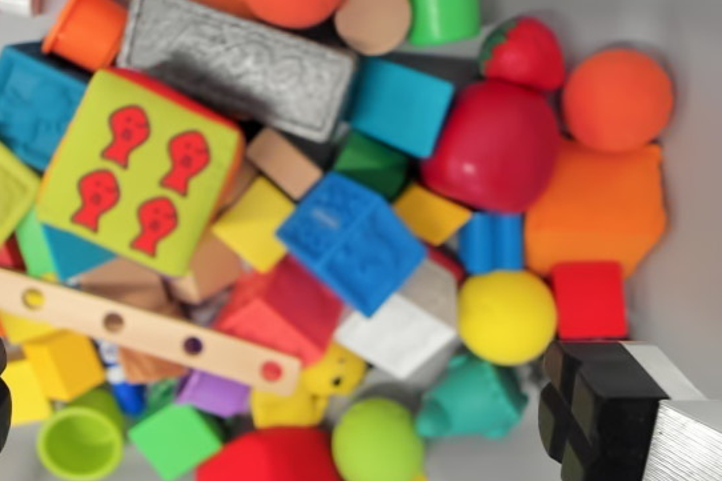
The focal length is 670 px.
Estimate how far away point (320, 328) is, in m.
0.41
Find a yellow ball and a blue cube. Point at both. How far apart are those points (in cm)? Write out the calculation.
Yellow ball: at (506, 309), depth ≈ 41.7 cm
Blue cube: at (344, 231), depth ≈ 36.1 cm
Offset across the image ≈ 11.6 cm
Depth offset = 41.7 − 36.1 = 5.6 cm
Straight-line distance = √(offset across the image² + depth offset²) = √(11.6² + 5.6²) = 12.9 cm
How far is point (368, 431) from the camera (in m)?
0.44
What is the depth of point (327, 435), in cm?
47.9
